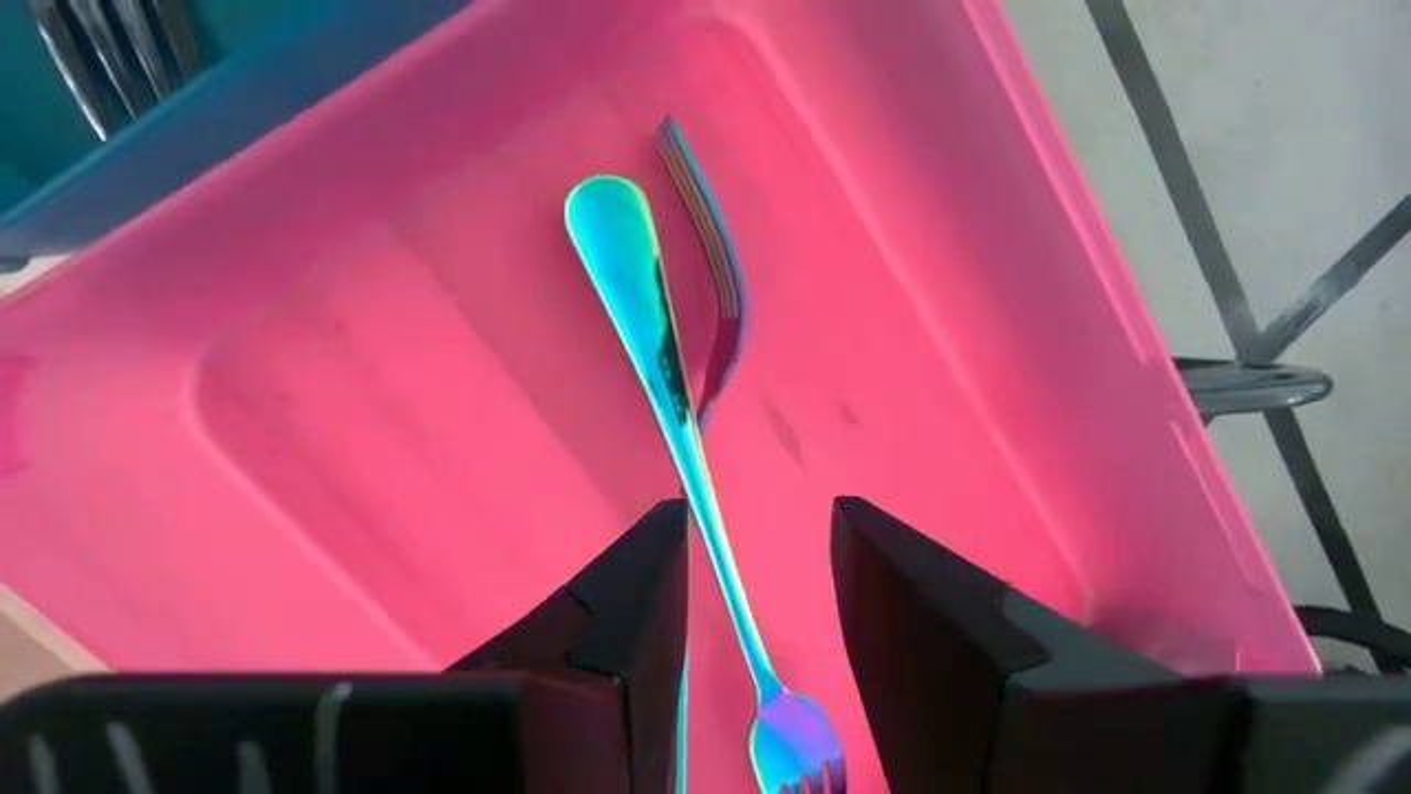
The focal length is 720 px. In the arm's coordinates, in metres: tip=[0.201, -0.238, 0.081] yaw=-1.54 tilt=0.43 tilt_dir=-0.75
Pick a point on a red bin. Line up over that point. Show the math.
Red bin: pixel (397, 420)
Going straight down, the gripper lands at: (642, 453)
Error right in the image ≈ -0.061 m
Error up in the image ≈ 0.011 m
Image right, in the arm's axes = (cos(yaw), sin(yaw)) = (cos(-1.54), sin(-1.54)) = (0.031, -1.000)
Image up, in the arm's axes = (-sin(yaw), cos(yaw)) = (1.000, 0.031)
Move = error right × image right + error up × image up = -0.061 × (0.031, -1.000) + 0.011 × (1.000, 0.031) = (0.009, 0.061) m
New position = tip + move = (0.201, -0.238) + (0.009, 0.061) = (0.210, -0.177) m
Length of the move = √(0.009² + 0.061²) = 0.062 m
Lined up already (within 0.02 m)? 0.062 ≥ 0.02, so no
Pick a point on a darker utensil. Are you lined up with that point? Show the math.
Darker utensil: pixel (728, 323)
Going straight down, the gripper lands at: (642, 453)
Error right in the image ≈ 0.021 m
Error up in the image ≈ 0.034 m
Image right, in the arm's axes = (cos(yaw), sin(yaw)) = (cos(-1.54), sin(-1.54)) = (0.031, -1.000)
Image up, in the arm's axes = (-sin(yaw), cos(yaw)) = (1.000, 0.031)
Move = error right × image right + error up × image up = 0.021 × (0.031, -1.000) + 0.034 × (1.000, 0.031) = (0.035, -0.020) m
New position = tip + move = (0.201, -0.238) + (0.035, -0.020) = (0.236, -0.258) m
Length of the move = √(0.035² + (-0.020)²) = 0.040 m
Lined up (within 0.02 m)? 0.040 ≥ 0.02, so no
